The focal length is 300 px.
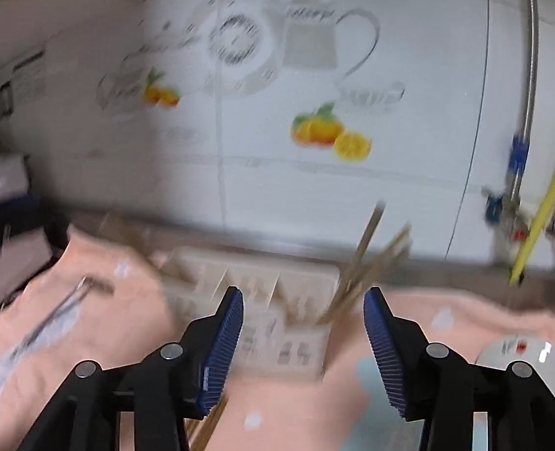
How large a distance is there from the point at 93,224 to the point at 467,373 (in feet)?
2.024

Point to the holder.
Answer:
(252,307)

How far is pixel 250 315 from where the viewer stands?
29.5 centimetres

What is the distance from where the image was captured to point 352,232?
0.409 meters

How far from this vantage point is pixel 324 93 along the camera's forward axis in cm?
33.1

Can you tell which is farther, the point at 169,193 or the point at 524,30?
the point at 169,193

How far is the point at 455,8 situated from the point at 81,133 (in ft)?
2.017

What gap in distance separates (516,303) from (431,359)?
441mm

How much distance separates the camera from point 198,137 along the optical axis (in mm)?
402

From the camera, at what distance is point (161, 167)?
0.443 m

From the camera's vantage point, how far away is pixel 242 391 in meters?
0.340

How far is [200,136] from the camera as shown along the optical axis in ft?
1.313

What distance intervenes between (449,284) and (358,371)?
0.179 m

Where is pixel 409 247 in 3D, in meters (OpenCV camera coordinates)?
(0.185, 0.032, 0.396)

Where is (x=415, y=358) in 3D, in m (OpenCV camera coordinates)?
(0.040, 0.039, 0.076)

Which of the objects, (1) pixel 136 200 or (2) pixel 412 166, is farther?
(1) pixel 136 200

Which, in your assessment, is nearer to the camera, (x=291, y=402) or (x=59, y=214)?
(x=291, y=402)

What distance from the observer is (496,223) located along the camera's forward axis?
33.3cm

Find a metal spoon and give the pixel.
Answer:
[34, 334]
